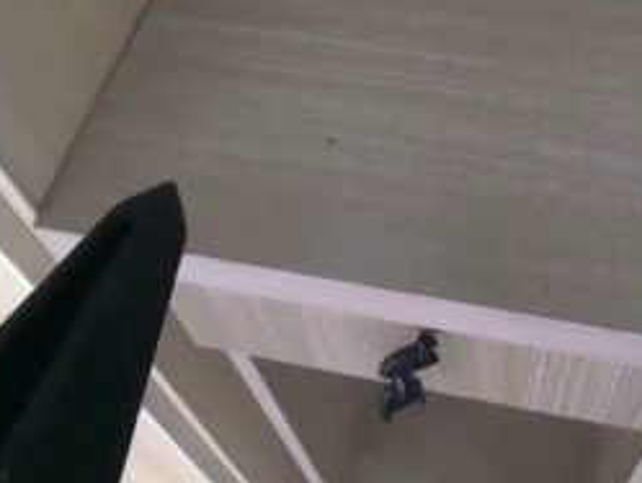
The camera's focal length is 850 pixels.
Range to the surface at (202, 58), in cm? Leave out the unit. 40.9
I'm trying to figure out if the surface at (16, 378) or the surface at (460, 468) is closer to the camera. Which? surface at (16, 378)
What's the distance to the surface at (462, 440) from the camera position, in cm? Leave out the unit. 88.1
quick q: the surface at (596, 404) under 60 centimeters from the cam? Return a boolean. true
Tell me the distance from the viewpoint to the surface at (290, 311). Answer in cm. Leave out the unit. 39.9
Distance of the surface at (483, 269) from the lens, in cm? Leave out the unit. 33.4
